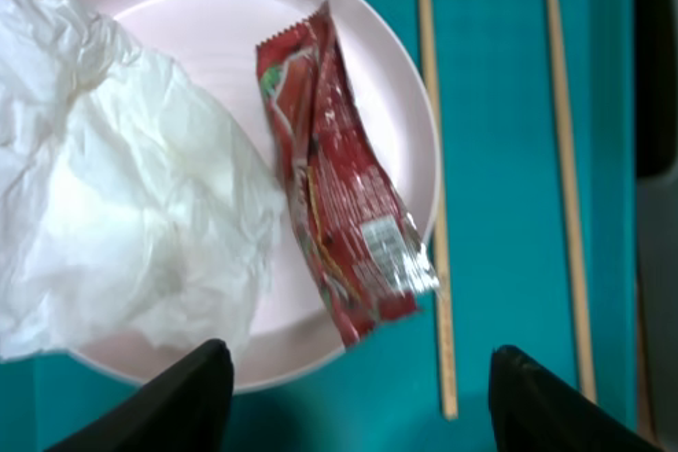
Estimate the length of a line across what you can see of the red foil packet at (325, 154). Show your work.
Real size ~ 13.1 cm
Edges: (277, 35), (391, 319)
Apparent size = sqrt((391 - 277)**2 + (319 - 35)**2) = 306 px
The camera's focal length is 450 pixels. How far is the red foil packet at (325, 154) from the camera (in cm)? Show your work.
Distance = focal length * real size / apparent size = 450 * 13.1 / 306 = 19.3 cm
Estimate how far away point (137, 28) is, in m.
0.187
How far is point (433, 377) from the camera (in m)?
0.226
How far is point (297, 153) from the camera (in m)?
0.181
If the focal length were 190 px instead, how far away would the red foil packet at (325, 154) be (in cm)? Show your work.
Distance = focal length * real size / apparent size = 190 * 13.1 / 306 = 8.1 cm
